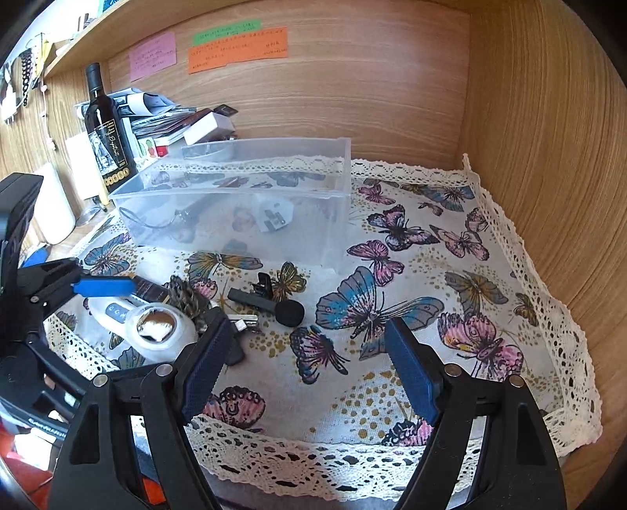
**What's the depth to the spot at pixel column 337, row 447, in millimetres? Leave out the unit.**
100

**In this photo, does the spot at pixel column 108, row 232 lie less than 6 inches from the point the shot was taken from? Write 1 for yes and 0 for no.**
0

